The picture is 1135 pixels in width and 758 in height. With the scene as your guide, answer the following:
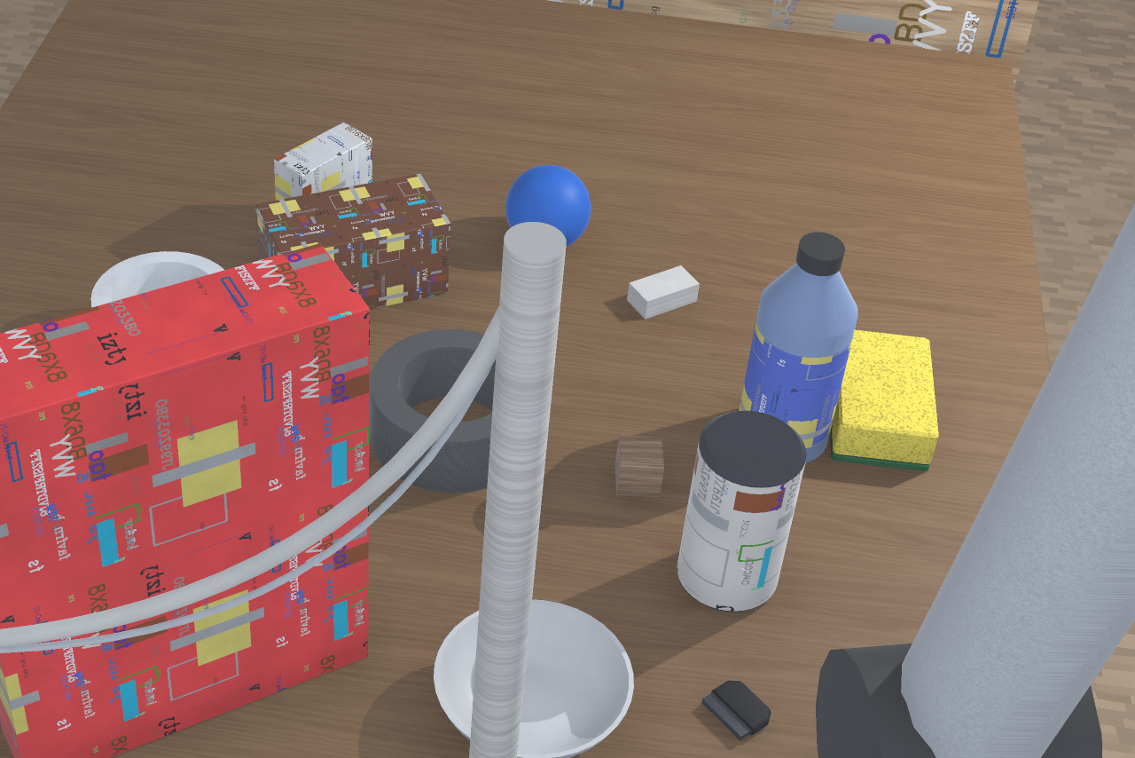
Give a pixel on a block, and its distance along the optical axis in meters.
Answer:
[662,292], 1.371 meters

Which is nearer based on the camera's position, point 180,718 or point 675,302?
point 180,718

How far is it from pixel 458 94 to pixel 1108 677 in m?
1.096

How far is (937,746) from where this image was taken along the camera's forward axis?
34.32 inches

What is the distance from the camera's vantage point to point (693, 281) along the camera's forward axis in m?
1.383

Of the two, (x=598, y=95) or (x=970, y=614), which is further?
(x=598, y=95)

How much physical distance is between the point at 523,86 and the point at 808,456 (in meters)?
0.499

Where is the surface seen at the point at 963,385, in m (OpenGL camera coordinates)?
(0.294, -0.005, -1.344)

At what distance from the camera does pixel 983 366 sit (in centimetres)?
136.3

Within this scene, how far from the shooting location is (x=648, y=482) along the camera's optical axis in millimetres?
1223

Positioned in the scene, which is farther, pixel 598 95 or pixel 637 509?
pixel 598 95

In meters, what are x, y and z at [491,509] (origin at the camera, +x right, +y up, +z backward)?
(-0.033, -0.056, -0.783)

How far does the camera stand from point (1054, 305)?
2.652 meters

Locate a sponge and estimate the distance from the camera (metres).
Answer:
(886,403), 1.269 metres

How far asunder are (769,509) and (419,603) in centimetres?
23.0

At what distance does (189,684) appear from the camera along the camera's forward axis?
1039mm

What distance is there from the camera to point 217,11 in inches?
64.94

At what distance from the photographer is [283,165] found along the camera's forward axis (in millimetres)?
1348

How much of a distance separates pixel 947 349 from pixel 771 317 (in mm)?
234
